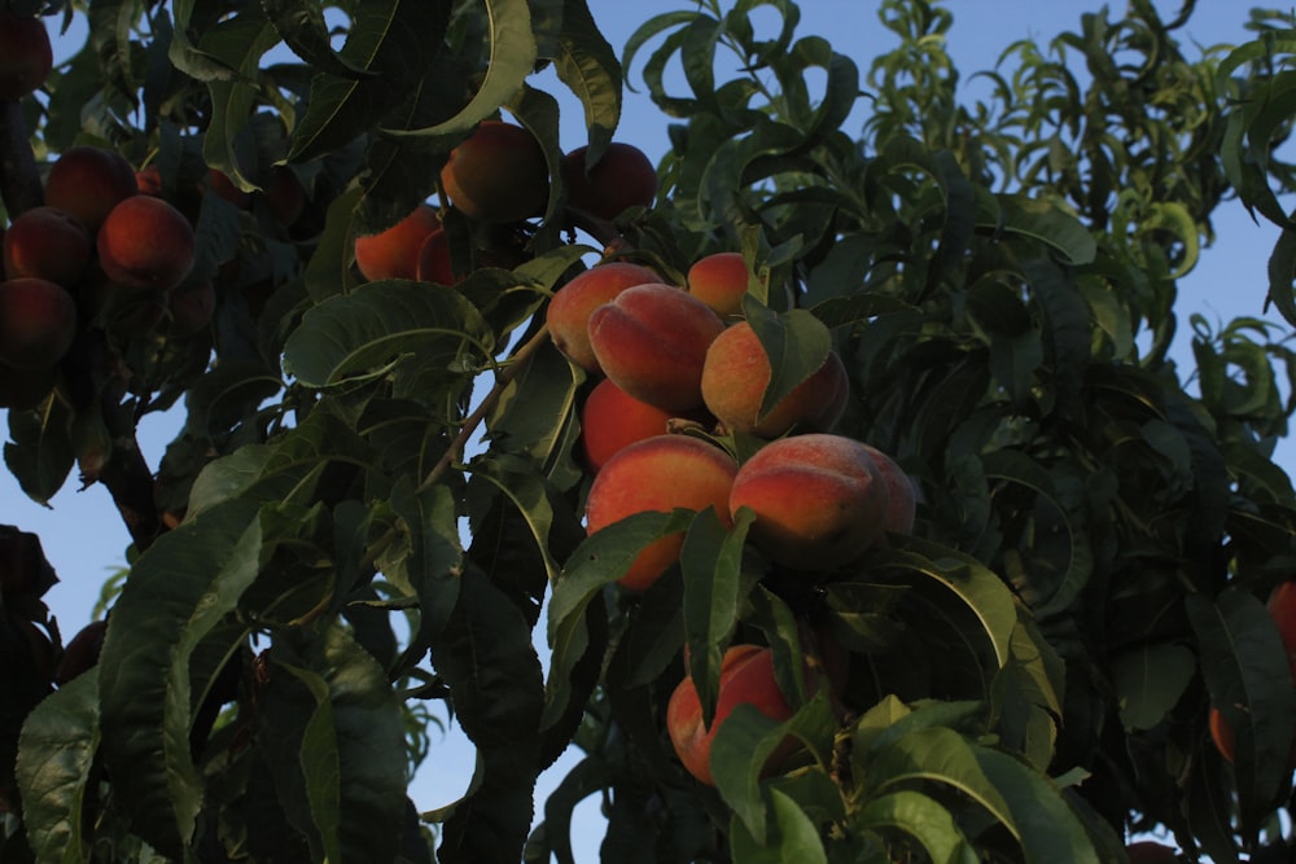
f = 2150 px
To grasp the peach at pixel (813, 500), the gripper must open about 0.06 m.
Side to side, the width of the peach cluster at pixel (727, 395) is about 0.12 m.
